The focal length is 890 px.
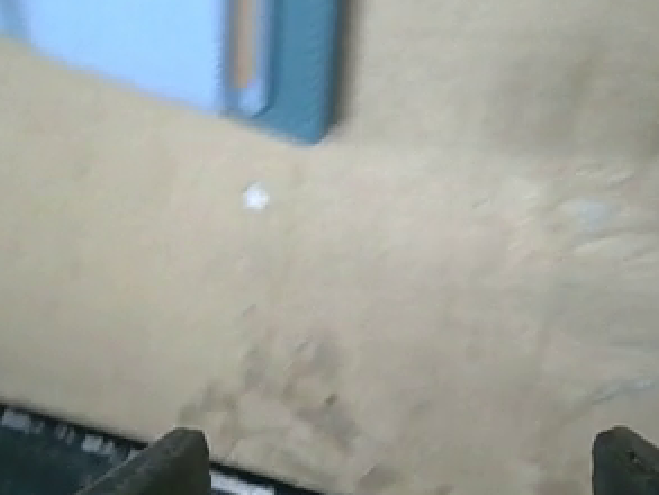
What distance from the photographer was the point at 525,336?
20.1 cm

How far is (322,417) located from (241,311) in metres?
0.038

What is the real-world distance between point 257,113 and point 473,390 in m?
0.084

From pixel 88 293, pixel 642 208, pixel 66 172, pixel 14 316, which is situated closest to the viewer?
pixel 642 208

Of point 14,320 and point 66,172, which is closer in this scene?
point 66,172

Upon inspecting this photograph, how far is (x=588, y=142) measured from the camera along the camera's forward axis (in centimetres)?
17.2

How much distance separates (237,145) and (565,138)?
0.080 metres

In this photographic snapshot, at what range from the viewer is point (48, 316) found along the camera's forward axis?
0.288 m

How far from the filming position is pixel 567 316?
193 millimetres

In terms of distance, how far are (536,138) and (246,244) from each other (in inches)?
3.33

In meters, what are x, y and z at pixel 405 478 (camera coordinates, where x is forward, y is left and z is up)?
(0.245, -0.022, -0.065)

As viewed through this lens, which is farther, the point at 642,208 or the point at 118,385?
the point at 118,385

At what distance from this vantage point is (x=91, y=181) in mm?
247

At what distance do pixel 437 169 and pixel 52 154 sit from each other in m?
0.113

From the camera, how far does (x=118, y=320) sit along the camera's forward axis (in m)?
0.272

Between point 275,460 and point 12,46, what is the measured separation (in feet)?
0.444

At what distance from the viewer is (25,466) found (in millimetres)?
337

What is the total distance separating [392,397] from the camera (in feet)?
0.759

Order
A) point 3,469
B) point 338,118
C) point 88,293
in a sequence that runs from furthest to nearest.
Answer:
point 3,469, point 88,293, point 338,118

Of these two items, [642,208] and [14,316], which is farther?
[14,316]

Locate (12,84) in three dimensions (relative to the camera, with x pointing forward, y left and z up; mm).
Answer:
(243, 82, 42)

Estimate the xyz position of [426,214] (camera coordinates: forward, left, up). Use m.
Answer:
(0.199, -0.022, 0.007)

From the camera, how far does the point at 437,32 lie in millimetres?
177
